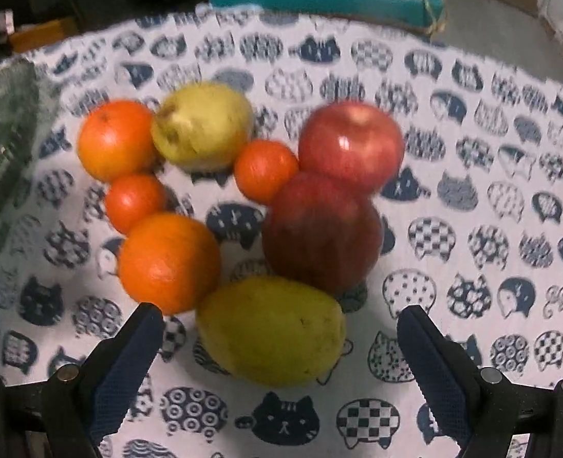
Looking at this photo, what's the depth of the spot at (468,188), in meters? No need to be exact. 0.24 m.
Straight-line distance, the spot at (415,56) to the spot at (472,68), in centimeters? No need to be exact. 7 cm.
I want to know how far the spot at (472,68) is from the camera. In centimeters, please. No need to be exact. 26 cm.
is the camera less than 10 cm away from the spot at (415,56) No.
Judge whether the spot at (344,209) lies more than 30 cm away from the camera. No.
